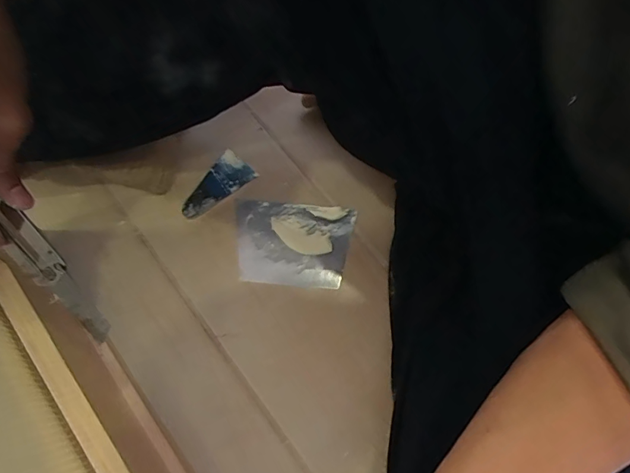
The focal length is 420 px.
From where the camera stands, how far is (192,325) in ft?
1.496

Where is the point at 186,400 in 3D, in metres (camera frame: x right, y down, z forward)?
(-0.129, 0.164, 0.423)

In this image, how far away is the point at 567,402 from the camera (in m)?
0.235

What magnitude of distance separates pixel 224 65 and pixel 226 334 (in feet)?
0.886

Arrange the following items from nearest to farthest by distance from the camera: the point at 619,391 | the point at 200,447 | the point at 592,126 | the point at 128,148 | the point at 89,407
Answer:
the point at 619,391
the point at 592,126
the point at 89,407
the point at 200,447
the point at 128,148

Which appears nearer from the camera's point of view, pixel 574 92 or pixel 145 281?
pixel 574 92

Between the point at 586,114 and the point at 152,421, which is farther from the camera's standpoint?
the point at 152,421

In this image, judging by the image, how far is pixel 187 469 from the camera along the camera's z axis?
0.395 m

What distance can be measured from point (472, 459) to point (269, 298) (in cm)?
27.7

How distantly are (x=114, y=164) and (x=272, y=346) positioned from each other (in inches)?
10.49

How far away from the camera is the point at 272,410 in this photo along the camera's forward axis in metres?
0.432

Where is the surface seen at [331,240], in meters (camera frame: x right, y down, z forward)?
(0.020, 0.005, 0.497)

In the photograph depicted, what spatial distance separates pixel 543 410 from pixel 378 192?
32.4 centimetres

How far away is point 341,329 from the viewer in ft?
1.536

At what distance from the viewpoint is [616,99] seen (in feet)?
0.934

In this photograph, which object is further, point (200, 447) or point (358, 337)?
point (358, 337)

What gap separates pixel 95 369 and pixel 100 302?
85 mm

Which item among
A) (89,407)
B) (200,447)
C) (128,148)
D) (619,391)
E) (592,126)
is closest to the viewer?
(619,391)

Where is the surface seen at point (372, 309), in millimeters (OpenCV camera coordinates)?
(64, 82, 475)

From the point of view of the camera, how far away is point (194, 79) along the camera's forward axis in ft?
1.203

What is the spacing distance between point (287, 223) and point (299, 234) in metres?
0.020

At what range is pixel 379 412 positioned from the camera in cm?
44.3

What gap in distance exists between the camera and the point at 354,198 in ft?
1.694
